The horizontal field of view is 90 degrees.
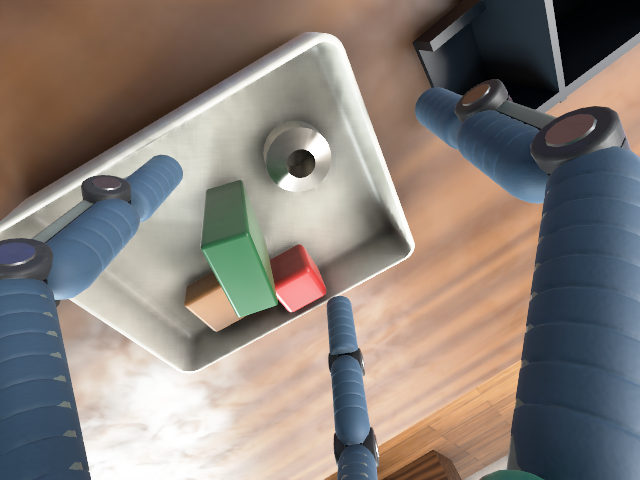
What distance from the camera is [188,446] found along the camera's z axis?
1.083ft

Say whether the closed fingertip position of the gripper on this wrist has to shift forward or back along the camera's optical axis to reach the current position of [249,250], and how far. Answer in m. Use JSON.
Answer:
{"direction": "back", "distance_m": 0.024}

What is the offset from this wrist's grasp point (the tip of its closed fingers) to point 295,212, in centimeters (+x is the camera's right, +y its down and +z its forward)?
(-1.2, -0.1, 4.2)

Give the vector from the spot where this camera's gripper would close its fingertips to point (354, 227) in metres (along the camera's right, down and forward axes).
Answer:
(0.028, 0.008, 0.060)

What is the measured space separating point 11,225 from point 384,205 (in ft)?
0.643

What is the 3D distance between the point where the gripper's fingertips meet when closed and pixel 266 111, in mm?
57

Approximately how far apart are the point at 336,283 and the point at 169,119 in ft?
0.456

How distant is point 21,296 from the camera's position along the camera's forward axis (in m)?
0.072

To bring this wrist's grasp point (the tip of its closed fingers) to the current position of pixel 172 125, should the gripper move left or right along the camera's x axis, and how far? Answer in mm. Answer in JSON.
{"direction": "left", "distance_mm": 58}

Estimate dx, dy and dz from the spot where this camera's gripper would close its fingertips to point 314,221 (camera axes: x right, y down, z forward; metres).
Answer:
(0.000, 0.005, 0.049)

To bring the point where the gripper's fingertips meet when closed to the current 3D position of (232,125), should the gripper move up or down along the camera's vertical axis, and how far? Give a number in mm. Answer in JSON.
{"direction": "up", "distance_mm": 43}

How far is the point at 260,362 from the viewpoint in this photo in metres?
0.286

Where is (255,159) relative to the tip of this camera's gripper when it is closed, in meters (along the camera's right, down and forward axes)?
(-0.033, -0.029, 0.016)

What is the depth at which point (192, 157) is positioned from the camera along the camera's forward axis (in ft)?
0.569

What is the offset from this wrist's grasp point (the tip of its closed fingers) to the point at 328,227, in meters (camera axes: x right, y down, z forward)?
(0.010, 0.009, 0.055)

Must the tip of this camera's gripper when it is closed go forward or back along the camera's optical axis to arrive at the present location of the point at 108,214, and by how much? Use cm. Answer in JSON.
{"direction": "back", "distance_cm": 6.3}

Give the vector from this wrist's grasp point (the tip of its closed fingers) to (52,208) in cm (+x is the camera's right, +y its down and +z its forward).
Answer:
(-13.8, 0.1, 0.4)

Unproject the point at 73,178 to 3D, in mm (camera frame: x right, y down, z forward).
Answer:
(-108, -27, 140)

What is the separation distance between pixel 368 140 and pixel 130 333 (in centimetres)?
17.7

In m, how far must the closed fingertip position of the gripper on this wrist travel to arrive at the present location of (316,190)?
0.039
